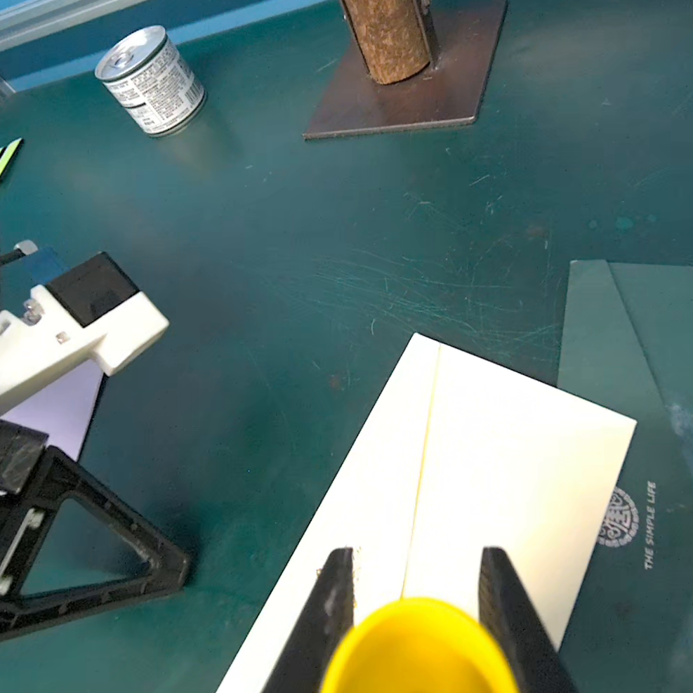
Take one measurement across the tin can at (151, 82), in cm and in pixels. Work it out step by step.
True size ~ 7.1 cm
Edge pixels: (124, 107), (181, 57)
Size in pixels = sqrt((181 - 124)**2 + (107 - 57)**2) = 76 px
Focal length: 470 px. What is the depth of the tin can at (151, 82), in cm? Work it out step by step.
Distance from the camera = focal length * true size / size in pixels = 470 * 7.1 / 76 = 43.9 cm
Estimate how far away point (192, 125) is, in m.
0.47
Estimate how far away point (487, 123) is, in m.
0.34
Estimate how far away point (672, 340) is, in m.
0.21
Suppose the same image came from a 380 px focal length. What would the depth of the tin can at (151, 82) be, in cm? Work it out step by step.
Distance from the camera = focal length * true size / size in pixels = 380 * 7.1 / 76 = 35.5 cm
